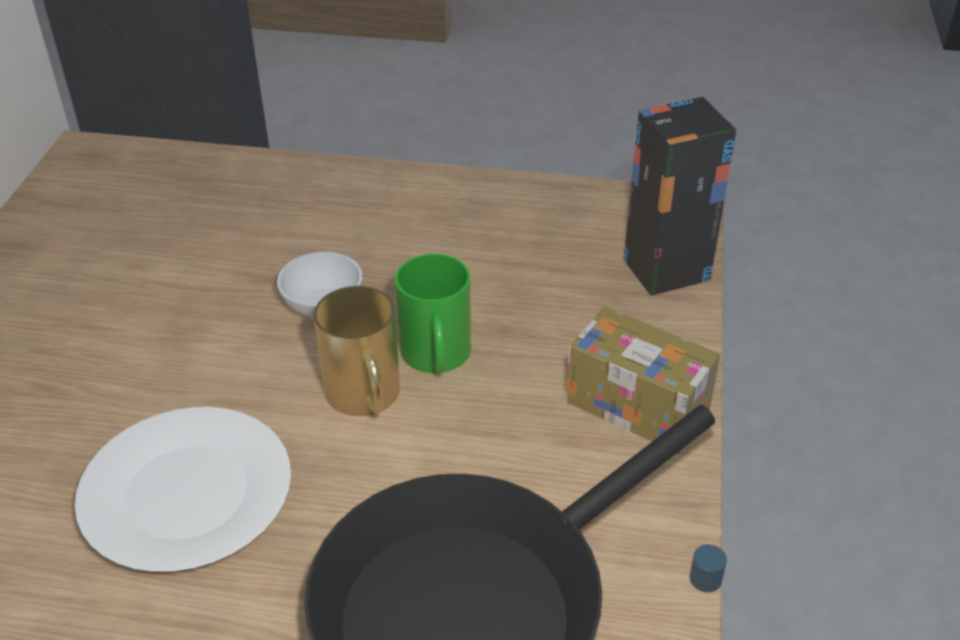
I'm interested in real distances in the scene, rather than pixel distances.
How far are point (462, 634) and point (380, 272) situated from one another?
484 millimetres

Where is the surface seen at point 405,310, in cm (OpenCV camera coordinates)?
(-7.4, -0.9, 111.0)

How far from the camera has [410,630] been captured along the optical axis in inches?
36.30

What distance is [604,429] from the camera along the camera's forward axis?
1.094 meters

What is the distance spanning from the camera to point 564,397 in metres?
1.126

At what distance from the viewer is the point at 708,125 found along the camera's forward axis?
3.718 feet

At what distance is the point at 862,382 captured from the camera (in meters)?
2.467

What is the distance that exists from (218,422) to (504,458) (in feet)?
0.916

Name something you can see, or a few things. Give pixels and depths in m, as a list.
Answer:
- plate (182, 489): 1.035 m
- bowl (316, 279): 1.249 m

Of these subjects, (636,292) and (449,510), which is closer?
(449,510)

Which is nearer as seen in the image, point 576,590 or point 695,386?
point 576,590

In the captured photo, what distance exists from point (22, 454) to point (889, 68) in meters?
3.108

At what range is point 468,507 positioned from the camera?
0.997 m

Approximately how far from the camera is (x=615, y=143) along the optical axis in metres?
3.187

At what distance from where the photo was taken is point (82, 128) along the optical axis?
253.2 centimetres

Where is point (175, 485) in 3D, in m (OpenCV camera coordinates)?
(-0.282, 0.153, 1.038)

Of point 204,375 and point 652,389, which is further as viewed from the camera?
point 204,375

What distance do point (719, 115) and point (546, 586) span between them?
51.3cm
